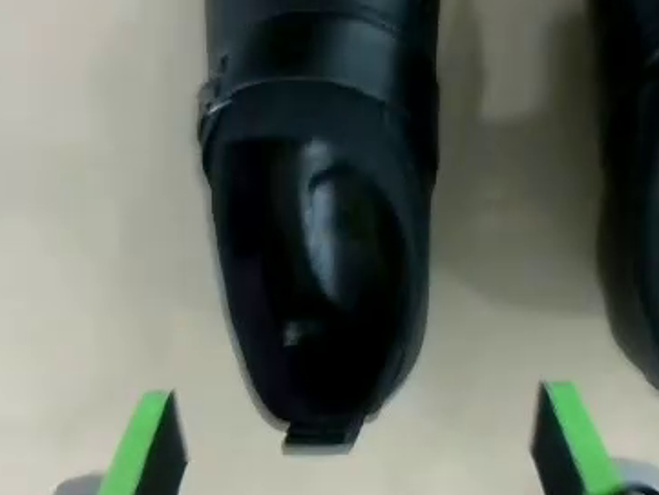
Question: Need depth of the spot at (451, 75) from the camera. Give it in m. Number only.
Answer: 0.254

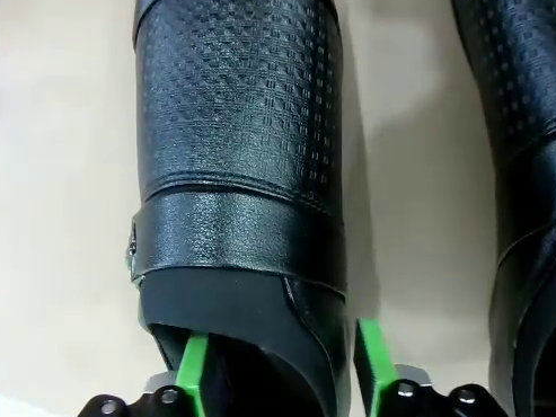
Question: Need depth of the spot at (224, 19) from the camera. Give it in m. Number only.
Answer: 0.114

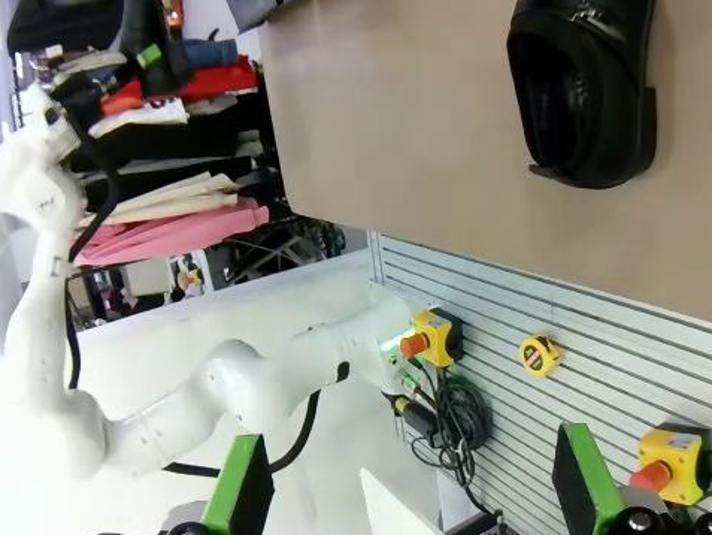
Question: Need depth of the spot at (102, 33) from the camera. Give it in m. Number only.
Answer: 1.692

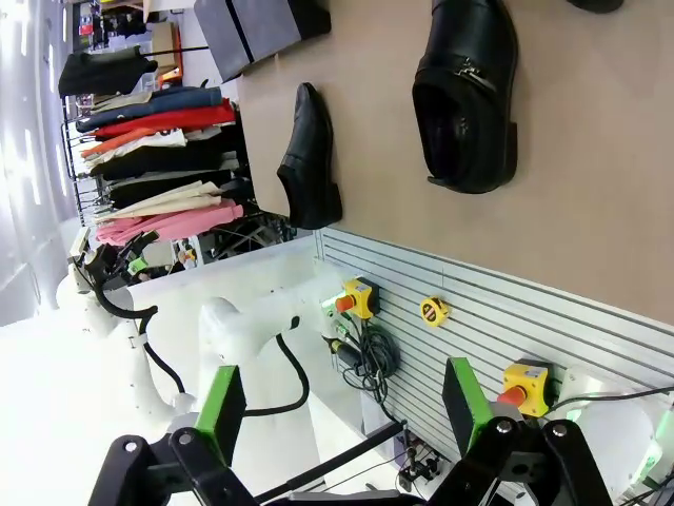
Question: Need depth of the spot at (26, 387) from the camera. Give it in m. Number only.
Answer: 1.430

